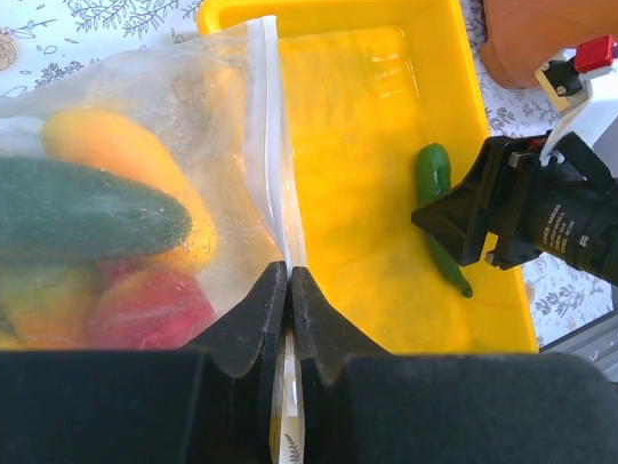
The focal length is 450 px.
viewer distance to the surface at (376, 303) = 41.8 centimetres
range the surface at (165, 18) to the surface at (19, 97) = 12.0 centimetres
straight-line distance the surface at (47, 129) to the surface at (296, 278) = 18.7 centimetres
